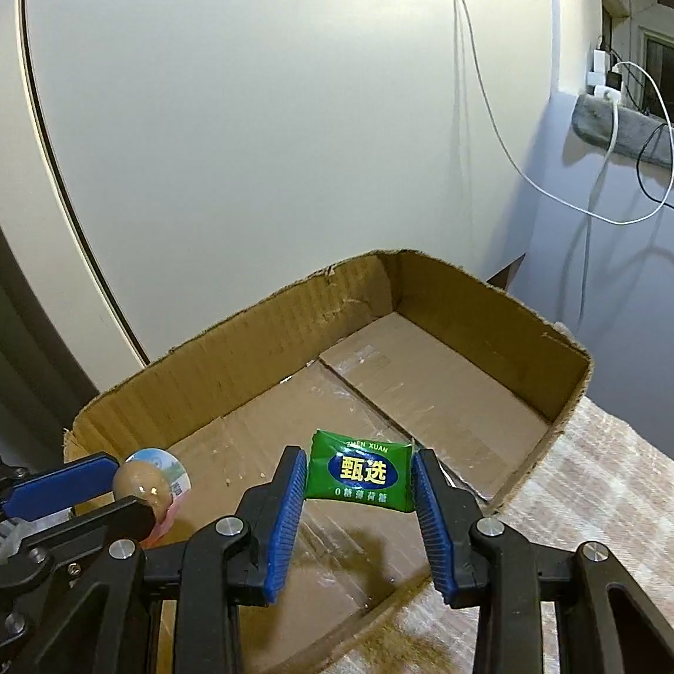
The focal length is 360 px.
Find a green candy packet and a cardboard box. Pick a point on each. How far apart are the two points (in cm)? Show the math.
Green candy packet: pixel (367, 471), depth ≈ 11.8 cm
Cardboard box: pixel (393, 346), depth ≈ 26.2 cm
Gap in the image plane ≈ 5.5 cm
Depth gap = 26.2 - 11.8 = 14.4 cm
Straight-line distance = √(gap in the image plane² + depth gap²) = √(5.5² + 14.4²) = 15.4 cm
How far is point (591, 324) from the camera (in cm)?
56.9
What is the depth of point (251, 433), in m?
0.219
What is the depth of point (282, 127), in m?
0.203
